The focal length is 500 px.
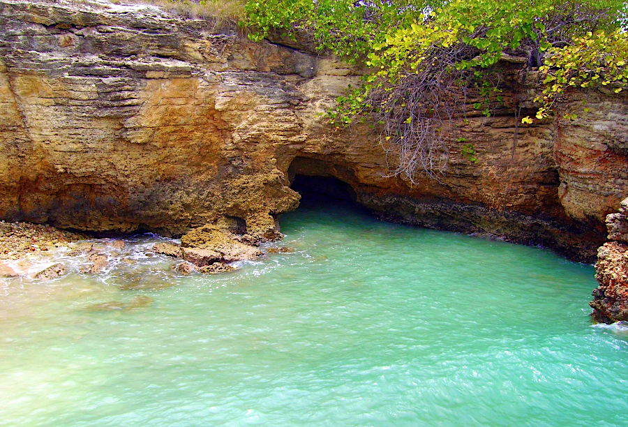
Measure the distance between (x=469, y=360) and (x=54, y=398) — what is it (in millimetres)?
3602

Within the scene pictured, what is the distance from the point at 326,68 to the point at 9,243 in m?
5.79

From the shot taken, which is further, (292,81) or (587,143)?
(292,81)

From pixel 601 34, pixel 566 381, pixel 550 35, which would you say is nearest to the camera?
pixel 566 381

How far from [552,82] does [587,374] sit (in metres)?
4.86

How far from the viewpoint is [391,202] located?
393 inches

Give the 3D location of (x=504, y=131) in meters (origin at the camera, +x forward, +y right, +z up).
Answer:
(8.50, 3.20, 1.38)

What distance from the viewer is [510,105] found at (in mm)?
8367

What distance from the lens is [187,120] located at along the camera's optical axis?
8.24 m

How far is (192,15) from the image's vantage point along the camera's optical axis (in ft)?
27.1

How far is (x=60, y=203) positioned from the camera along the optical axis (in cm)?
828

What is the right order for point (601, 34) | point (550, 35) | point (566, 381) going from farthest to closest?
point (550, 35) > point (601, 34) > point (566, 381)

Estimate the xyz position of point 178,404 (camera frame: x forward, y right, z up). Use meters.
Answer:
(4.04, -1.09, -1.53)

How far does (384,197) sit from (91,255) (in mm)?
5430

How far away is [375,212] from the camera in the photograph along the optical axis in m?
10.4

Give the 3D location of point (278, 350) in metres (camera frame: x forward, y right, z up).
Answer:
(4.93, -0.34, -1.34)

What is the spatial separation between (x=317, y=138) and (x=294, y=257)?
2.39m

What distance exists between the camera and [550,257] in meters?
8.09

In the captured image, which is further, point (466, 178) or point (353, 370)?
point (466, 178)

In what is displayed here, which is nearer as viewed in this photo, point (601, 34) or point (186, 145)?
point (601, 34)

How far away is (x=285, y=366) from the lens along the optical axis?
182 inches

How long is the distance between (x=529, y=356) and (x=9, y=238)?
7.25 m

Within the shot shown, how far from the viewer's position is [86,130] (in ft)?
25.4
